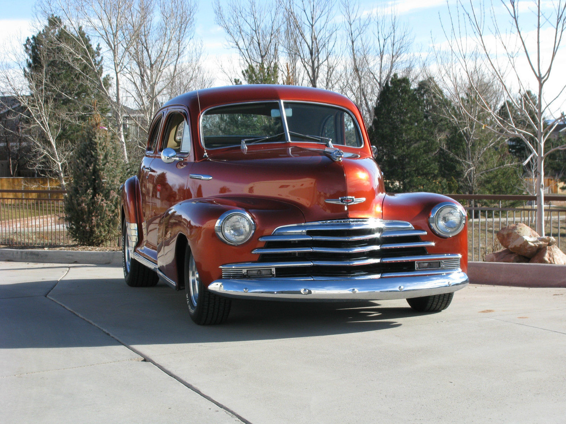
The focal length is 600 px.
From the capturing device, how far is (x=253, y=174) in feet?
16.1

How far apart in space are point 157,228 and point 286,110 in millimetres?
1738

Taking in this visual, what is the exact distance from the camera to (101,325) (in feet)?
16.6

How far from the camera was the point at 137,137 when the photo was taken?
3334 centimetres

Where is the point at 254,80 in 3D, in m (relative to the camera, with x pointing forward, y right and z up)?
(17.64, -0.84, 3.86)

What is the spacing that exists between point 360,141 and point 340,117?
31cm

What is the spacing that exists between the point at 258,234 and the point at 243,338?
2.66 feet

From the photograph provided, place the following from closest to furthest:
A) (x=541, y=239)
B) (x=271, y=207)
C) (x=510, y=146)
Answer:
(x=271, y=207), (x=541, y=239), (x=510, y=146)

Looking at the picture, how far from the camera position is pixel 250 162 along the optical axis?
5059mm

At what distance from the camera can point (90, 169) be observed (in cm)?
1111

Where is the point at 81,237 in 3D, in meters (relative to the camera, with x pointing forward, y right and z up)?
(11.28, -3.77, -0.47)

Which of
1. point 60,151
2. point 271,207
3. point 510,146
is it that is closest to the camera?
point 271,207

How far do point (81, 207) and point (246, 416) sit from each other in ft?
29.1

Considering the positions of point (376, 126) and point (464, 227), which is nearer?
point (464, 227)

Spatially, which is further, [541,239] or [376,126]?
[376,126]

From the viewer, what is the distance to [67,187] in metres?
11.5

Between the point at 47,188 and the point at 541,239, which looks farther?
the point at 47,188

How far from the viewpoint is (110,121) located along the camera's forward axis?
32344 millimetres

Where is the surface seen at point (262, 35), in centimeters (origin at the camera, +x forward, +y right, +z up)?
(3469, -117, 1016)

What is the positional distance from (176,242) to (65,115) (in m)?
33.5

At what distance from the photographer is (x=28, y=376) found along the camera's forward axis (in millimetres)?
3717

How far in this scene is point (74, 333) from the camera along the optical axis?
15.8 feet

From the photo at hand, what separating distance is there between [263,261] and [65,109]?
117 ft
